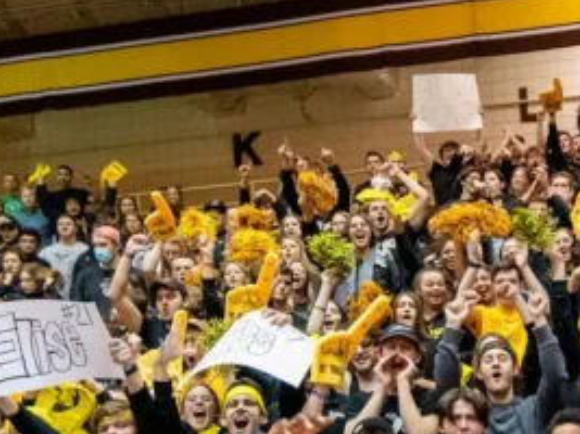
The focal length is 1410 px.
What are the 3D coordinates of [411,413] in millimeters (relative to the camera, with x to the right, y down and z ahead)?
(554, 899, 6400)

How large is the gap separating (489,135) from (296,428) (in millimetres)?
14638

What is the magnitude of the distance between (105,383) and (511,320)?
2357 mm

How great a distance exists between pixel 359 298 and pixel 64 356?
253cm

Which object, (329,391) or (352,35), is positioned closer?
(329,391)

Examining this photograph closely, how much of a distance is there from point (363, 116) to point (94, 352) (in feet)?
43.8

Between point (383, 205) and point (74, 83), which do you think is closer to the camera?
point (383, 205)

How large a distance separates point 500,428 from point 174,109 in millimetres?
15012

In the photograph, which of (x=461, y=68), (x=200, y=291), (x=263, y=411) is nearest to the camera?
(x=263, y=411)

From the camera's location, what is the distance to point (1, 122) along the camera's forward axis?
2143 centimetres

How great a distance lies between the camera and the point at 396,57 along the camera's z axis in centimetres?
1862

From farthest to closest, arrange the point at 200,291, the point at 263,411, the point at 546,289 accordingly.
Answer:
the point at 200,291, the point at 546,289, the point at 263,411

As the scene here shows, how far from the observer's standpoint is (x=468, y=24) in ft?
60.5

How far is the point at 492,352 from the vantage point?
6496 mm

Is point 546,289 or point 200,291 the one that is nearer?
point 546,289

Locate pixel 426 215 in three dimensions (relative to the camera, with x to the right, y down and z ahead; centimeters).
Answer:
(108, -1, 1110)

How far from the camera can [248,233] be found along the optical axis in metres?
9.56

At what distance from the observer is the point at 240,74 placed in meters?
19.3

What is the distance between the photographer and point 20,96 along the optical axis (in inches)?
797

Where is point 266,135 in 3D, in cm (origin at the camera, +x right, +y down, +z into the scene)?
(-33, -116, 2034)

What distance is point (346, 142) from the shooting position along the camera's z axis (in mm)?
19827

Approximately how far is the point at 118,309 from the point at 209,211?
4184mm

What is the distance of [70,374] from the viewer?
6.59 m
